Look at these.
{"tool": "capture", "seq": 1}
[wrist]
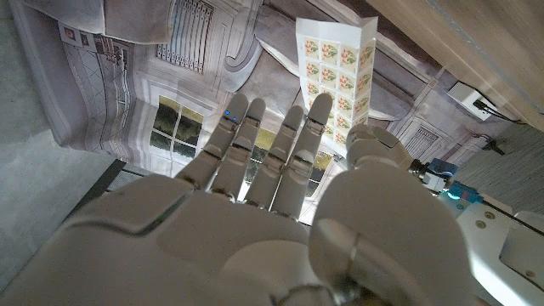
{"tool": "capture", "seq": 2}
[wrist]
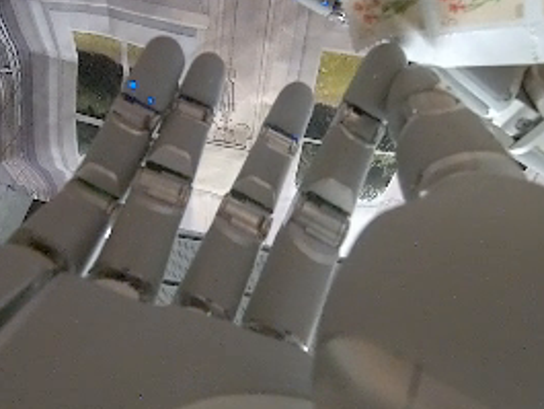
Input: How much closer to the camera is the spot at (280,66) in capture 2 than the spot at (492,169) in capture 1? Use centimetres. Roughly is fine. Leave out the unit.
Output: 76
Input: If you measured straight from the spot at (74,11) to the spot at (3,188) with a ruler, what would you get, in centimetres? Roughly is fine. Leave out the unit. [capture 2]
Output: 41
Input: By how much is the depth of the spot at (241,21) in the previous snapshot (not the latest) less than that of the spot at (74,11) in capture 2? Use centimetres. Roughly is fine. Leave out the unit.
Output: 10
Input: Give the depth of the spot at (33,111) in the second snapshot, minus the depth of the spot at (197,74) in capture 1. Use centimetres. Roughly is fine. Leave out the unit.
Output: 10
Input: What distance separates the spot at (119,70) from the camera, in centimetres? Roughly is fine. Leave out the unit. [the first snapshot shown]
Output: 61
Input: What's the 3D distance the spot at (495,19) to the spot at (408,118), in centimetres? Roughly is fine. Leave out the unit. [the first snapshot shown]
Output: 51
